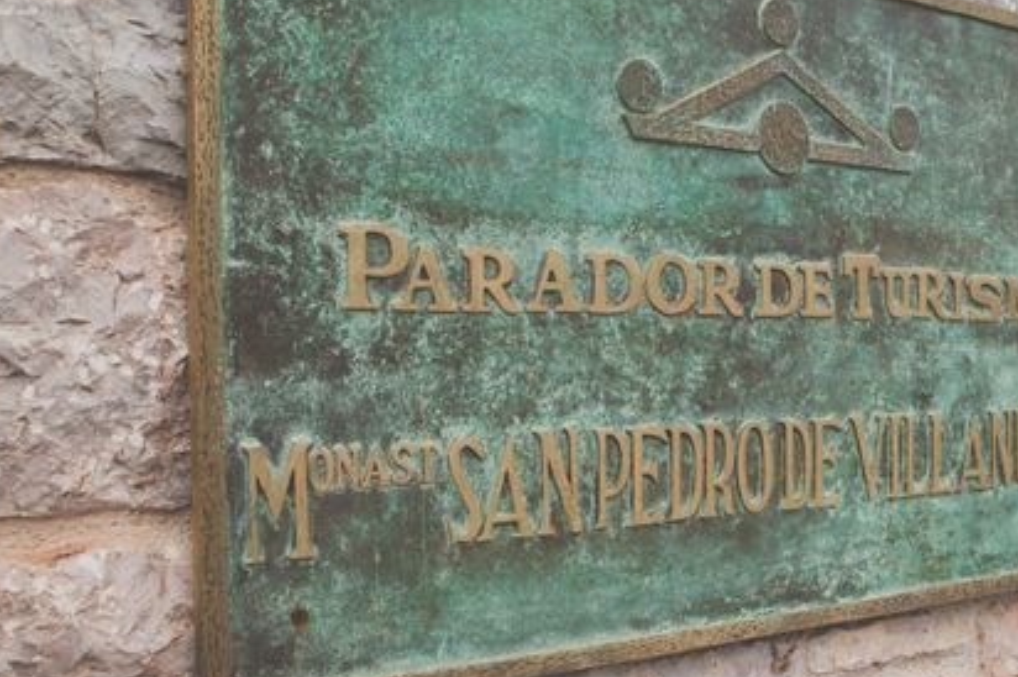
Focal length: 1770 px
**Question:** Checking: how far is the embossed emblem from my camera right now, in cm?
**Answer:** Seen from the camera, the embossed emblem lies at a depth of 116.8 cm.

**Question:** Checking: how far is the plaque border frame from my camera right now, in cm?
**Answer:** Seen from the camera, the plaque border frame lies at a depth of 95.9 cm.

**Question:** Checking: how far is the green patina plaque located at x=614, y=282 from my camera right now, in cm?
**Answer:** Seen from the camera, the green patina plaque located at x=614, y=282 lies at a depth of 109.6 cm.

